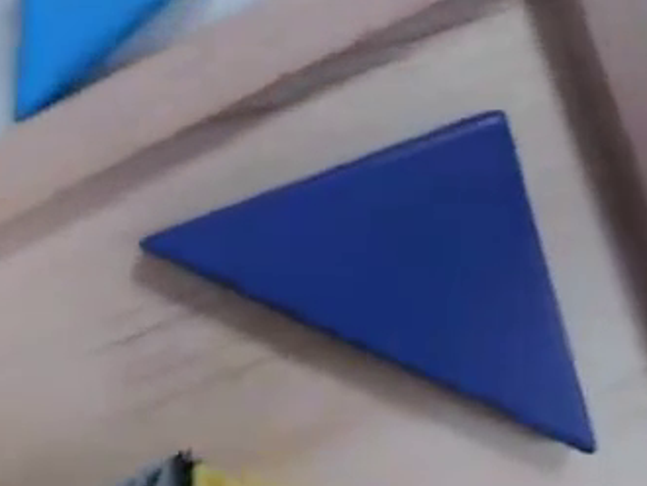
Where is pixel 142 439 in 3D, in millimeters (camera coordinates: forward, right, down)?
(118, -25, 27)

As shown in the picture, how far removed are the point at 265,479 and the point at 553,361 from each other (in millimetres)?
42

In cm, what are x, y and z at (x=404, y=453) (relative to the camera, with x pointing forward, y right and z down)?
(12.3, 1.1, 2.9)

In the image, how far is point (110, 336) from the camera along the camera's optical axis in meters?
0.12

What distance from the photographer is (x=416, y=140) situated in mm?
115

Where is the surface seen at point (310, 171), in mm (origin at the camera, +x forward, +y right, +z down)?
(117, -2, -9)

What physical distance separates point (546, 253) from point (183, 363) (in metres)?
0.05

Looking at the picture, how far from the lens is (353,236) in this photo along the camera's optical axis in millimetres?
114

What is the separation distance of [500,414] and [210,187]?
1.99 inches

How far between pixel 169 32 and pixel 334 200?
0.03 m

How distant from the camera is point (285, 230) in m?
0.11

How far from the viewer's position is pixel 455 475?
0.406 feet

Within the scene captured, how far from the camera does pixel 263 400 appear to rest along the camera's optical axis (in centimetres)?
12.0

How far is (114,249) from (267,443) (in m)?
0.03

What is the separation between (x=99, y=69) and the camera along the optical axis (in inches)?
4.49

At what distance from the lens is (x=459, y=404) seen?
0.403 feet

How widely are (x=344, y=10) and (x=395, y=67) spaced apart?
11 mm

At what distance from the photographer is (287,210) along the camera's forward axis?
113mm
